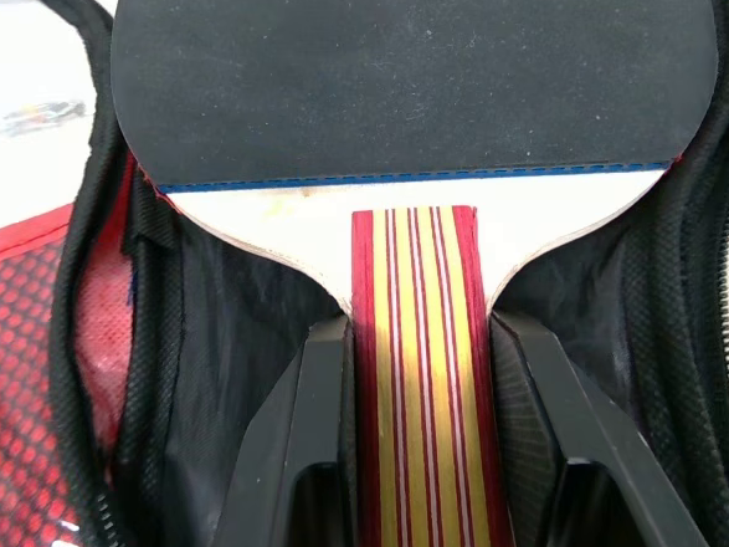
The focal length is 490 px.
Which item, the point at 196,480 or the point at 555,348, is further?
the point at 196,480

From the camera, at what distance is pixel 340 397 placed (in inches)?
2.63

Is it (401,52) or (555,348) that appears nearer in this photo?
(555,348)

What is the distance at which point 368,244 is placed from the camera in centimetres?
9.7

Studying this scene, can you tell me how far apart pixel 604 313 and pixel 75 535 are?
11.5 cm

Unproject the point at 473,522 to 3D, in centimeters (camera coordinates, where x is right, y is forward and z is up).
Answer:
(1.7, 7.4, -3.8)

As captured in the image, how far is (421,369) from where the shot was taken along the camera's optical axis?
8.2 centimetres

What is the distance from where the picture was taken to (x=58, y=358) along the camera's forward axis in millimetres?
108

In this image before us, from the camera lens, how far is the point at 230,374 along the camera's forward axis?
112 mm

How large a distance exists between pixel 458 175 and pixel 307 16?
0.06 m

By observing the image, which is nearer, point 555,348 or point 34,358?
point 555,348

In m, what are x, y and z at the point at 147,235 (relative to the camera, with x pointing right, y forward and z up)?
(-0.056, 0.126, 0.010)

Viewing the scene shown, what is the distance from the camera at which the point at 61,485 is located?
9.8 centimetres

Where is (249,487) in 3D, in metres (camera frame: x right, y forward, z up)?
(-0.014, 0.058, -0.025)

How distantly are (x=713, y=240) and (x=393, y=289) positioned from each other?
89 mm

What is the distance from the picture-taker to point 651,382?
0.11 m

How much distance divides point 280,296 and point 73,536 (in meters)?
0.06

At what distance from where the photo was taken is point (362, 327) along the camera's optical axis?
0.09 metres

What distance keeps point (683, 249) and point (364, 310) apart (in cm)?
8.7

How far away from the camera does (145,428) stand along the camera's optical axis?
0.342 feet

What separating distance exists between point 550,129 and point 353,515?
8.9 cm
